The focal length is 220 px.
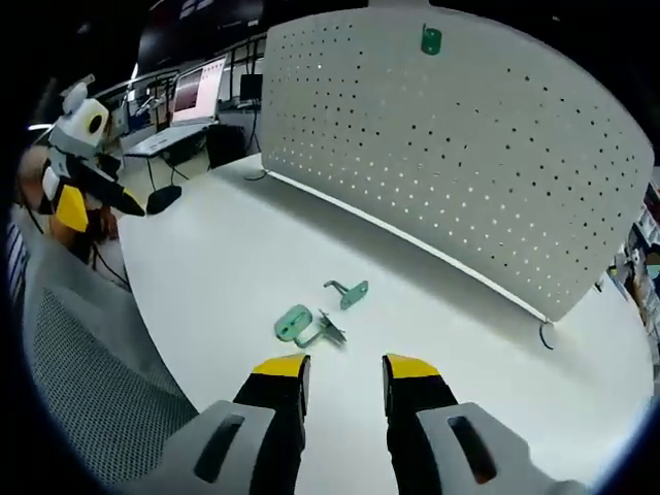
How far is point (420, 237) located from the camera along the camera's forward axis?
33.9 cm

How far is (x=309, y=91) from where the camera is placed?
304 mm

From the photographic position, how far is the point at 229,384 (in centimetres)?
15.7

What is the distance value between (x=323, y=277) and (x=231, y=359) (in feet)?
0.488

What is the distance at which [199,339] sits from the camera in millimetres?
182

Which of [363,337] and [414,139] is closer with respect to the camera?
[363,337]

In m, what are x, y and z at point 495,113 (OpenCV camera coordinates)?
(0.185, -0.170, 0.175)

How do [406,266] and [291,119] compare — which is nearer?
[406,266]

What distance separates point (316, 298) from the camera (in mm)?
249

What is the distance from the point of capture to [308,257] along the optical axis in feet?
0.974

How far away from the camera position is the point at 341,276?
278mm

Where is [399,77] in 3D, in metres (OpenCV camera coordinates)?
(0.077, -0.239, 0.218)

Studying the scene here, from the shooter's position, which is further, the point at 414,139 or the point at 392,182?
the point at 392,182

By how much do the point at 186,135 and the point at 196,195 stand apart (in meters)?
0.255

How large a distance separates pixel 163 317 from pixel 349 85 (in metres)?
0.412

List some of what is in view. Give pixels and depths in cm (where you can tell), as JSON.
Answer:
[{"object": "green hook", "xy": [431, 40]}, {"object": "black mouse", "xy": [163, 198], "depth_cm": 34.4}, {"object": "screen", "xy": [196, 93], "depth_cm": 47.3}, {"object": "white perforated mounting plate", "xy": [464, 134], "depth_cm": 21.6}, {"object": "grey mesh chair", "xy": [83, 382]}]

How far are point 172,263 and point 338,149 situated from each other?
32.3 cm

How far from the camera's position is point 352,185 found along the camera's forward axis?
1.202 feet
